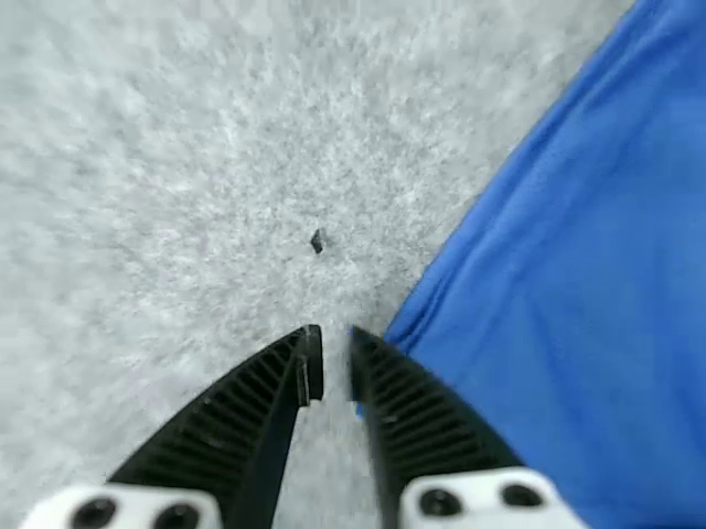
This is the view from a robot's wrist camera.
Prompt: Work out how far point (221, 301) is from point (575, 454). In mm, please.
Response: Straight line: 131 mm.

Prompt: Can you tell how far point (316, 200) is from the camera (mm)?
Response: 149 mm, roughly.

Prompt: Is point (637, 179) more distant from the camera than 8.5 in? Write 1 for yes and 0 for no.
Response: 0

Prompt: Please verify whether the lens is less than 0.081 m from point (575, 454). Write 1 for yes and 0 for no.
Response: 0

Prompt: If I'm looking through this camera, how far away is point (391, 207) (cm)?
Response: Estimated at 15.2 cm.

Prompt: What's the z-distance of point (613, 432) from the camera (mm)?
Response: I'd say 173 mm.

